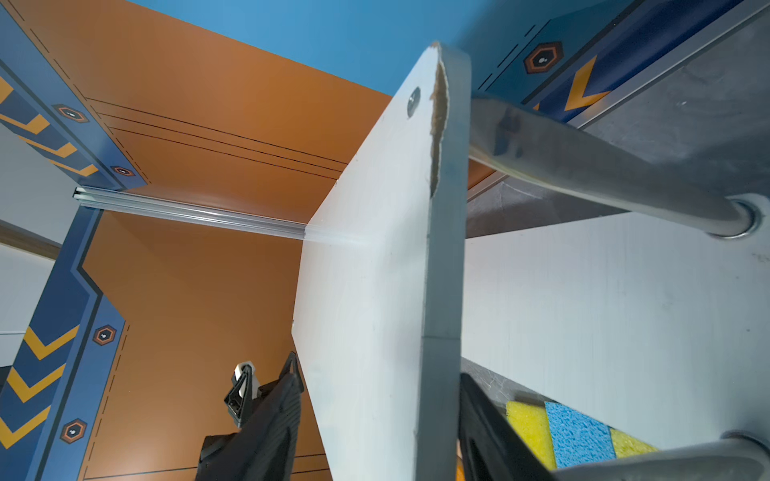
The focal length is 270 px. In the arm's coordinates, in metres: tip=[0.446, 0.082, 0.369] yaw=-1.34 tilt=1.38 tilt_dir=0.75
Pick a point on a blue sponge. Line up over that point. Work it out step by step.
Blue sponge: at (581, 436)
Where the gripper would land: (393, 387)
Gap right in the image: about -0.181 m, after correcting for the viewing angle (in raw pixels, the point is right of the landing spot)
Gap up in the image: about -0.035 m
Image right, in the arm's axes = (cos(yaw), sin(yaw)) = (cos(-1.34), sin(-1.34)) = (0.229, -0.973)
Image up, in the arm's axes = (-sin(yaw), cos(yaw)) = (0.973, 0.229)
Move = gap right * image right + gap up * image up = -0.181 * (0.229, -0.973) + (-0.035) * (0.973, 0.229) = (-0.076, 0.168) m
Target = tip + move = (0.446, 0.082) + (-0.076, 0.168) = (0.370, 0.250) m
Length of the move = sqrt((-0.076)^2 + 0.168^2) = 0.184 m
Lined up to begin with (within 0.02 m)? 0.184 >= 0.02, so no
